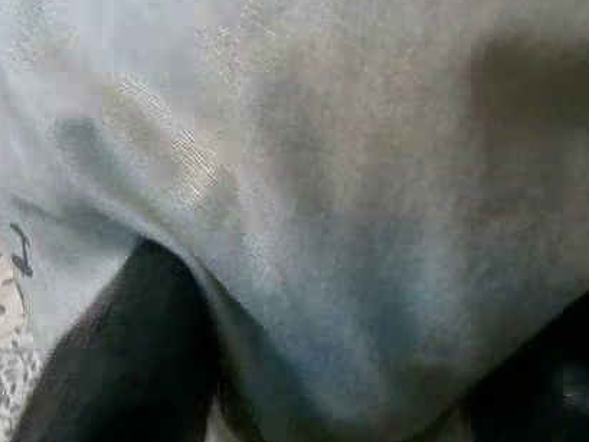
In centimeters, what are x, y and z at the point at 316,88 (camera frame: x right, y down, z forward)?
(0.2, -1.4, 6.0)

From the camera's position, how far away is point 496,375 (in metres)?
0.066

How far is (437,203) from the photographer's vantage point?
57 mm

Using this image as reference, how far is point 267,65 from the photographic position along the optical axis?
0.203ft

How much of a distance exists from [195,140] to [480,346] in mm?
38

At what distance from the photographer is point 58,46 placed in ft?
0.279

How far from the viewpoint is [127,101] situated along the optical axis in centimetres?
7.5

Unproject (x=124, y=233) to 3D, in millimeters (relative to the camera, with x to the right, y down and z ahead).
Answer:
(-24, 2, 83)

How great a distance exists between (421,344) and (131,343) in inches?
1.18

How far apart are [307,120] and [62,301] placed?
74mm

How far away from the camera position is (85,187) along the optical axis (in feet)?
0.273

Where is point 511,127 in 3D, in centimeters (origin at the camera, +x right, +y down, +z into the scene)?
(2.1, -0.9, 5.7)

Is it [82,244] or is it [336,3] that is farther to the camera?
[82,244]

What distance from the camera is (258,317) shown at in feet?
0.226

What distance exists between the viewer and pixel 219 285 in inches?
2.75

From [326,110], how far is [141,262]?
0.101ft

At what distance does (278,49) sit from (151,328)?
32 mm

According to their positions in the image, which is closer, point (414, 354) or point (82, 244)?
point (414, 354)

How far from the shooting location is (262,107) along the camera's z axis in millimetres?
62
